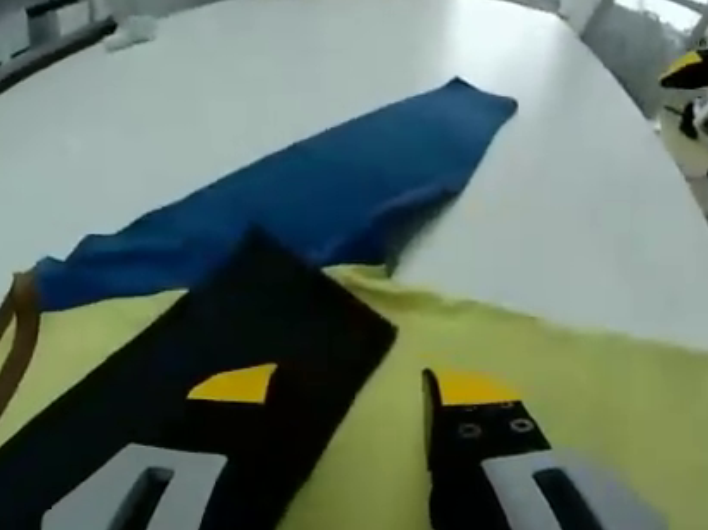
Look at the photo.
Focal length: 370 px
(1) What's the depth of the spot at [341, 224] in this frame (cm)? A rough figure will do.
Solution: Around 20 cm.
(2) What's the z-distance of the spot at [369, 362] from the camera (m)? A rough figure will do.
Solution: Around 0.15 m.
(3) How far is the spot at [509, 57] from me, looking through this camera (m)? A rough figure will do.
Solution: Around 0.49 m.
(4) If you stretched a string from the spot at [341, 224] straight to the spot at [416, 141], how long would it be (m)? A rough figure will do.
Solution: Around 0.11 m.
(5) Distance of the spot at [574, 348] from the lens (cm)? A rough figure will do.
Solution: Around 15 cm.
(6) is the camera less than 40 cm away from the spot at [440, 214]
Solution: Yes.
